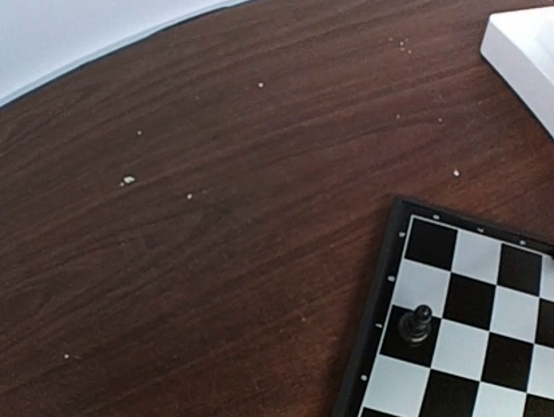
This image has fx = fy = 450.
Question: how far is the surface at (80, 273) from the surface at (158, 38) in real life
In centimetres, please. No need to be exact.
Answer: 26

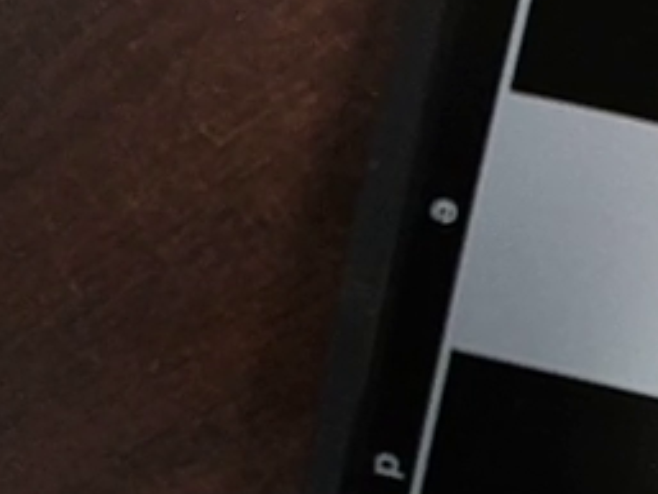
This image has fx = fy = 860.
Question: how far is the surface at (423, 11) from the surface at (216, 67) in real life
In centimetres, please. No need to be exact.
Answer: 4

